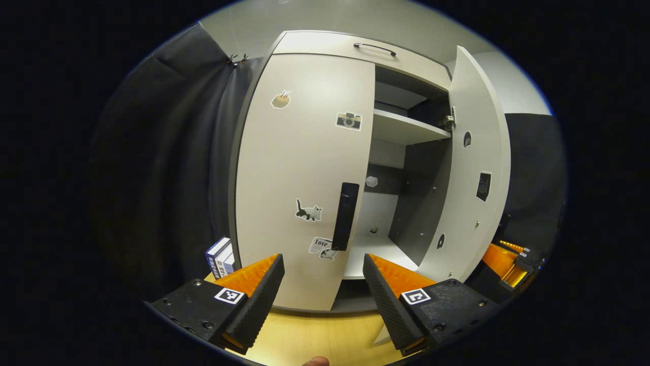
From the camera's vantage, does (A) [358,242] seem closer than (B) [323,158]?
No

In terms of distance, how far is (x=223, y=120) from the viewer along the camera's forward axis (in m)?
0.68

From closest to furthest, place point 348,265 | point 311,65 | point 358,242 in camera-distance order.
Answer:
point 311,65
point 348,265
point 358,242

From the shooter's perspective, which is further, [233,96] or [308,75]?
[233,96]

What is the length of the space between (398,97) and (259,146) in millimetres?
512

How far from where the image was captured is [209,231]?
0.70 m

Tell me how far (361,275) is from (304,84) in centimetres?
53.6

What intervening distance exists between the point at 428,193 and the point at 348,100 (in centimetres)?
37.8

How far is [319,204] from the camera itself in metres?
0.30

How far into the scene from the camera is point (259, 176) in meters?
0.29

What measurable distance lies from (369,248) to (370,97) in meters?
0.53

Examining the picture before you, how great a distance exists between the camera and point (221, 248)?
43.6 centimetres

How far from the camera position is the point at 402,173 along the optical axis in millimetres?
600

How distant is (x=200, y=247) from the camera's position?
2.048 feet

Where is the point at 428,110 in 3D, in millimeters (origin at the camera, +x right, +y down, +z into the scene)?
(355, -291, 414)

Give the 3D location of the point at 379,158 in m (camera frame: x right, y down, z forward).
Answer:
(0.214, -0.121, 0.596)

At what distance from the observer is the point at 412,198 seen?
1.698ft

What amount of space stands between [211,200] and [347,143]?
789mm

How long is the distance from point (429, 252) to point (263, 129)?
21.49 inches

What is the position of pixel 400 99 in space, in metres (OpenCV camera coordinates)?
(0.278, -0.359, 0.469)

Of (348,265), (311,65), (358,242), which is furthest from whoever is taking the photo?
(358,242)

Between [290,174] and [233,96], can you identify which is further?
[233,96]

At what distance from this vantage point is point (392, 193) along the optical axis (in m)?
0.61
